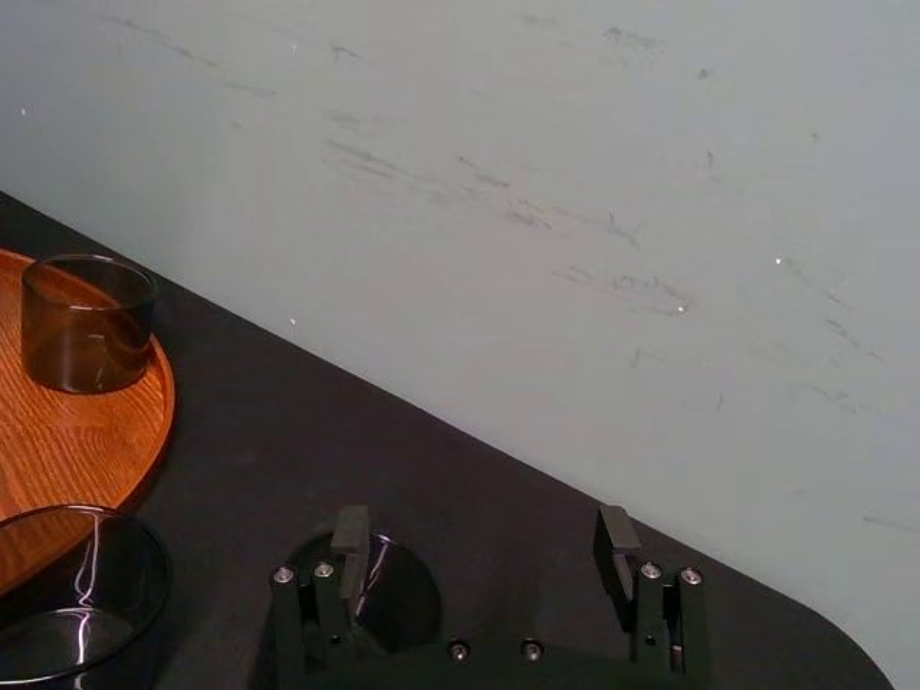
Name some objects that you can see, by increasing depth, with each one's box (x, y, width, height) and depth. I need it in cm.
round wooden tray: [0, 250, 175, 270]; 28.7 cm
brown glass cup: [22, 254, 135, 138]; 30.2 cm

